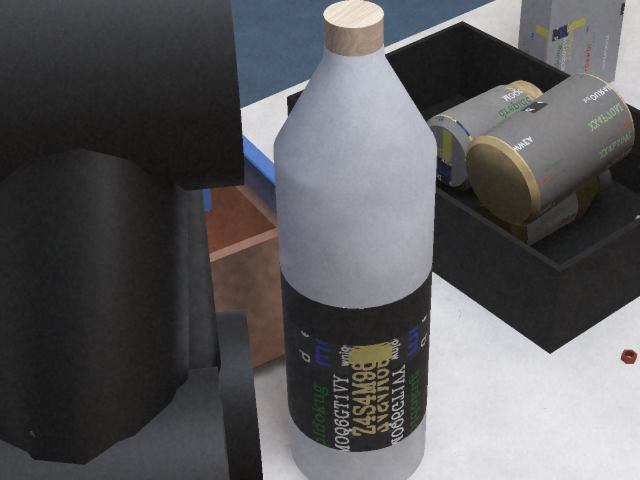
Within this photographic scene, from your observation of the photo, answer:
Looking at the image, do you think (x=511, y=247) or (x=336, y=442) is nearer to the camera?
(x=336, y=442)

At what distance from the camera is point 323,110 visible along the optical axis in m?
0.62

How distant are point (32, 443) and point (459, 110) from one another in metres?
0.68

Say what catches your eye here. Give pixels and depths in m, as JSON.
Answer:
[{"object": "can", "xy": [549, 148], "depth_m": 0.857}]

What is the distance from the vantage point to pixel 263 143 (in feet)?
3.55

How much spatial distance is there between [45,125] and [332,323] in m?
0.36

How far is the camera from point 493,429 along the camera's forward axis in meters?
0.80

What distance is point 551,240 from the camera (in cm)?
95.5

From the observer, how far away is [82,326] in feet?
1.15

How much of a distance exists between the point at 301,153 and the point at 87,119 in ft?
0.96

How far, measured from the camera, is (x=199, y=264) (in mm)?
445

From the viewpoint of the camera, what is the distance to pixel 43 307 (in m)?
0.35

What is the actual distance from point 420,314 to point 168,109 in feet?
1.23

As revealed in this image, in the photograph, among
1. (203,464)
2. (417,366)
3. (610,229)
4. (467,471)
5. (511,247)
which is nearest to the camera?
(203,464)

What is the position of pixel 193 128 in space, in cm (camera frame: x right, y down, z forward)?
(-3.6, -3.2, 34.4)

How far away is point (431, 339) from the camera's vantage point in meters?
0.87

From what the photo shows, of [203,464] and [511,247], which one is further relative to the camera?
[511,247]

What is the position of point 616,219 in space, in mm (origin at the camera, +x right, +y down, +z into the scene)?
(238, -16, 975)
